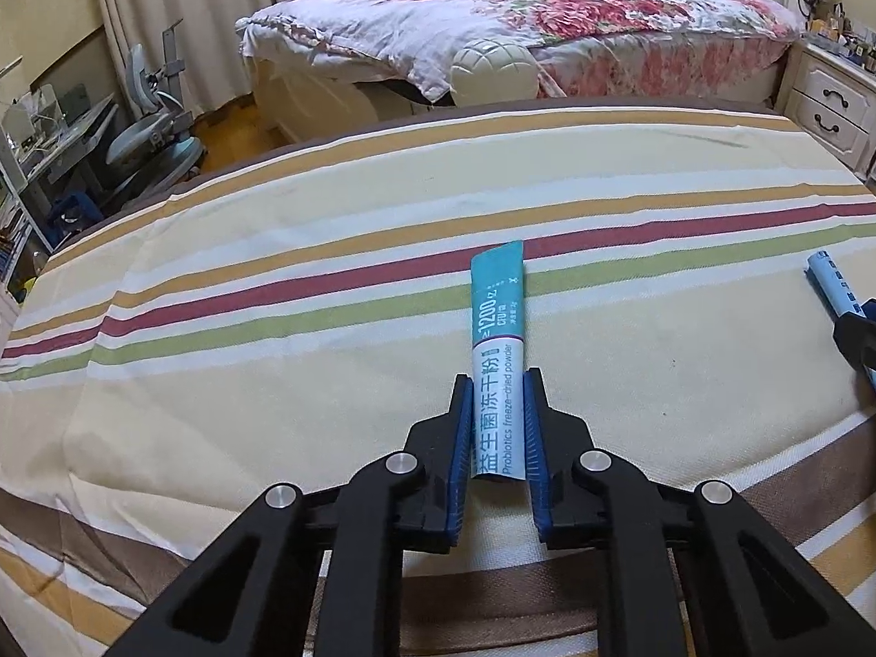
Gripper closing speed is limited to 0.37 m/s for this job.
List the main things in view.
gripper, sachet, striped cloth, bed, chair, desk, drawers
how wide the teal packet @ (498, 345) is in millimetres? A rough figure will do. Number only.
16
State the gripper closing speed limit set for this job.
0.37 m/s
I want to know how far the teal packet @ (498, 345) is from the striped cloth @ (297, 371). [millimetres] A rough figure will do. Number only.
77
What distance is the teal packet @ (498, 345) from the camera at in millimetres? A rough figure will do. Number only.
125
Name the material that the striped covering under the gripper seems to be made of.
woven fabric
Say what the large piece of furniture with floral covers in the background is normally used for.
sleeping or resting
